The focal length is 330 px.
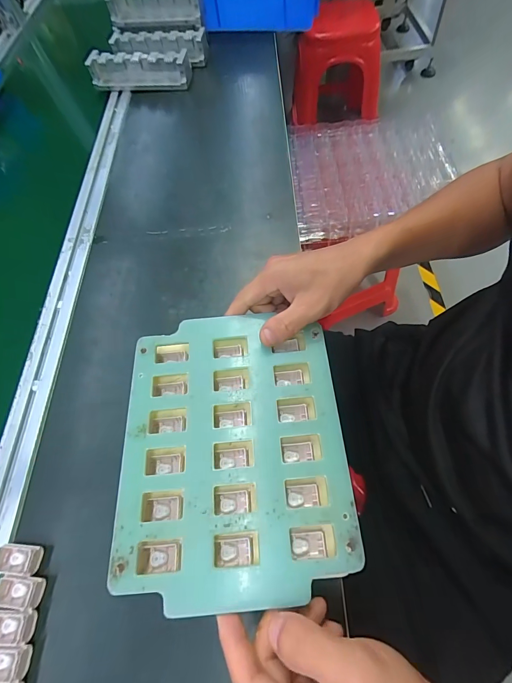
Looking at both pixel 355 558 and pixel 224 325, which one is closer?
pixel 355 558

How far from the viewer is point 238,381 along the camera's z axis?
320 mm

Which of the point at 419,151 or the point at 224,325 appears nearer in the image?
the point at 224,325

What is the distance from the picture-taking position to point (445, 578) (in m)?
0.332

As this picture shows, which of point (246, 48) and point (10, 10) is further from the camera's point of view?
point (10, 10)

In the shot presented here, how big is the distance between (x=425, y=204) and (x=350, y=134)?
67.6 cm

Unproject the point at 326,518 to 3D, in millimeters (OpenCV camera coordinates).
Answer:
(52, 129, 248)

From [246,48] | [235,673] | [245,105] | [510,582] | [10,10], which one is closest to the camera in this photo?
[235,673]

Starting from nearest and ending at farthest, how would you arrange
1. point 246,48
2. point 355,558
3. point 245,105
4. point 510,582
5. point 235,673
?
point 235,673
point 355,558
point 510,582
point 245,105
point 246,48

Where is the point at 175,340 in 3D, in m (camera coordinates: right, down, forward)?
(-0.078, -0.002, 0.326)

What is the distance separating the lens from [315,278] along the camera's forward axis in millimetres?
294

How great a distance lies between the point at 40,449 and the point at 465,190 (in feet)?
1.707

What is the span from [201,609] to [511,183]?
457mm

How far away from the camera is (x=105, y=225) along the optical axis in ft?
1.609

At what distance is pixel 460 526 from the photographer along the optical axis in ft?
1.092

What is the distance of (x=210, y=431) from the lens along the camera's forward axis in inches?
11.09

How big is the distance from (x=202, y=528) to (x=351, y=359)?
37.9 centimetres

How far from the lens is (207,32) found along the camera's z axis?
2.357 ft

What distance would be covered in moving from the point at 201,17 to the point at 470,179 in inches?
26.88

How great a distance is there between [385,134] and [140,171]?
2.163 ft

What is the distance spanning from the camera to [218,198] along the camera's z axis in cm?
49.4

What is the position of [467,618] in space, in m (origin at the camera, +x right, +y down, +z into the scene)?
(0.201, 0.262, 0.320)

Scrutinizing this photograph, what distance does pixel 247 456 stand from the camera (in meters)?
0.286
